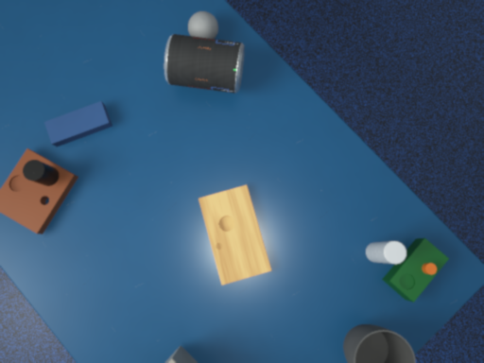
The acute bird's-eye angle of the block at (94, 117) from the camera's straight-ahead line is 68°.
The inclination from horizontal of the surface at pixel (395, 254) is 0°.
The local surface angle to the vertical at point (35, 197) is 89°.
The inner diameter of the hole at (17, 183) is 0.025m.
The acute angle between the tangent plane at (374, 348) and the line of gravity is 90°.
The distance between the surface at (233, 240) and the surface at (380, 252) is 0.205m.
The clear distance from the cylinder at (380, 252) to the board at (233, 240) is 0.142m.
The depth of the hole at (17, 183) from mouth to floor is 0.004m.
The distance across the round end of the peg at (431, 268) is 0.015m.
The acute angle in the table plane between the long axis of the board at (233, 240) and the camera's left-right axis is 74°.
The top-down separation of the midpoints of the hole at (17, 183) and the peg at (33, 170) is 0.048m.
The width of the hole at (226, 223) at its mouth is 0.023m.
